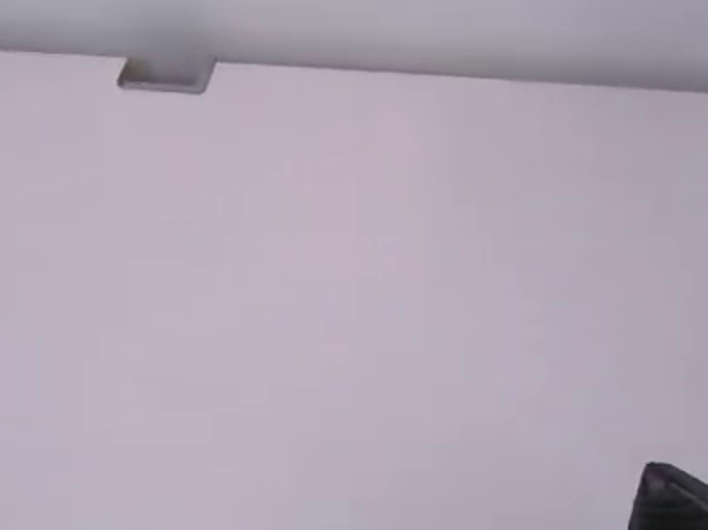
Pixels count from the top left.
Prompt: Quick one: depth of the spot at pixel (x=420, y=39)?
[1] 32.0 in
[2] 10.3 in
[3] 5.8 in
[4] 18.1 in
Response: 4

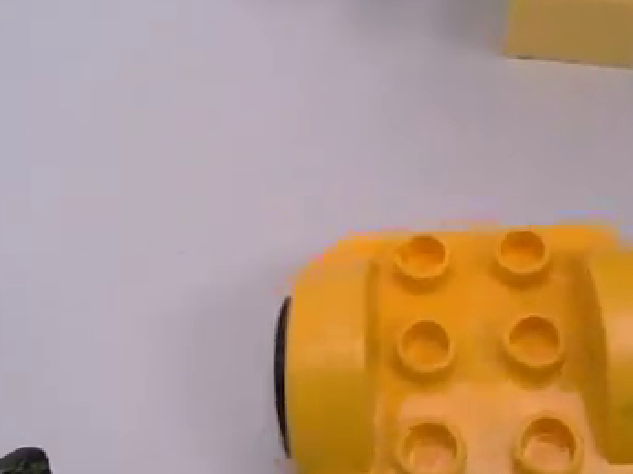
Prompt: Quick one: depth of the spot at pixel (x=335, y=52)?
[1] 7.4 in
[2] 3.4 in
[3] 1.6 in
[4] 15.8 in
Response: 1

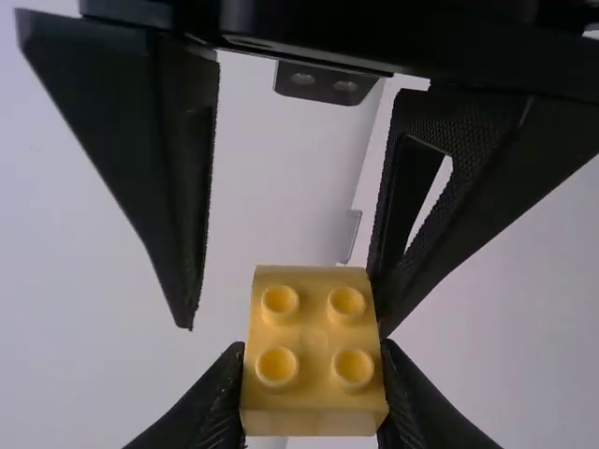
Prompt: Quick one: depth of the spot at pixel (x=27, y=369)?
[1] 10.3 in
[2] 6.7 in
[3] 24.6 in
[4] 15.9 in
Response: 4

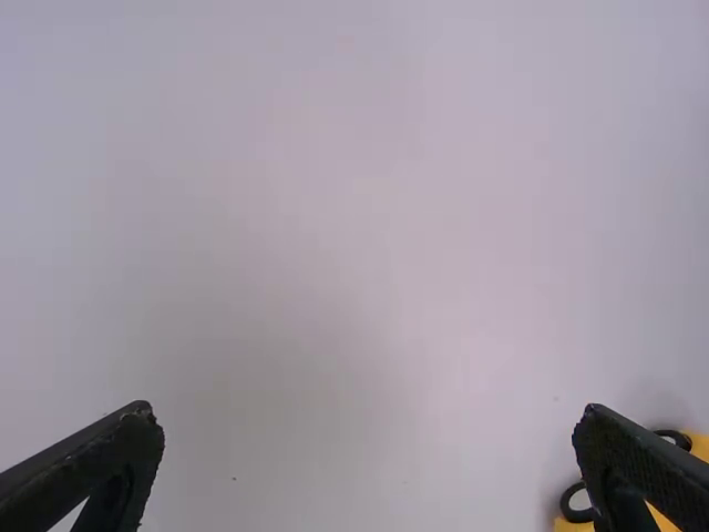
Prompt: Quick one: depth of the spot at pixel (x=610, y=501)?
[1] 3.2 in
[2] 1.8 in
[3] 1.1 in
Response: 1

